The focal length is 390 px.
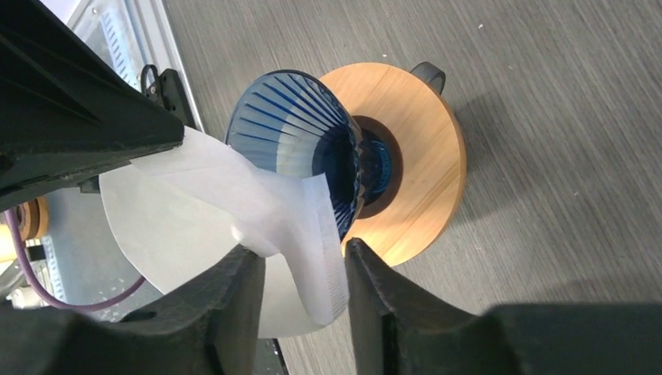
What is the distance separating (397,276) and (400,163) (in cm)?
12.1

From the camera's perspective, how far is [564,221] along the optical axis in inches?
10.09

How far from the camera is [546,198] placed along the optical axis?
261mm

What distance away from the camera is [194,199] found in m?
0.14

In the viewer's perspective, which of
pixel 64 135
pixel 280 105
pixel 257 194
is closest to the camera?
pixel 64 135

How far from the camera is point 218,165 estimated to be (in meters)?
0.15

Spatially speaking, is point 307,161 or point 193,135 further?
point 307,161

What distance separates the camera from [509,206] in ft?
0.90

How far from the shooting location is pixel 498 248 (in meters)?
0.28

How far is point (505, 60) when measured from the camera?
0.27 m

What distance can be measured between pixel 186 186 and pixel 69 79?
5.3 cm

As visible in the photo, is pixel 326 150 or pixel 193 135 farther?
pixel 326 150

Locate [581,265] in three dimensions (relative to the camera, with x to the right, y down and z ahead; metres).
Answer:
(0.158, 0.049, 0.252)

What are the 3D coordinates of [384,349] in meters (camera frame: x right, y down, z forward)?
(0.010, 0.029, 0.070)

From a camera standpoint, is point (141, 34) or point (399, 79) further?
point (141, 34)

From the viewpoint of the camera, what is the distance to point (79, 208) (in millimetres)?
614

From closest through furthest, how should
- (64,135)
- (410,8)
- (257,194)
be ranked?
(64,135) < (257,194) < (410,8)

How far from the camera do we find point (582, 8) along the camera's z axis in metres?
0.25

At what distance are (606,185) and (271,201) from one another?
0.21 meters

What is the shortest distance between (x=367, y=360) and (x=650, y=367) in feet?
0.22

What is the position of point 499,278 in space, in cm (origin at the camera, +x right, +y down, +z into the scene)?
(11.8, 6.4, 27.9)

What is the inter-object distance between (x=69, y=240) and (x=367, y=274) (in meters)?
0.71

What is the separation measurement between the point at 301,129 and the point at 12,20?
0.14m
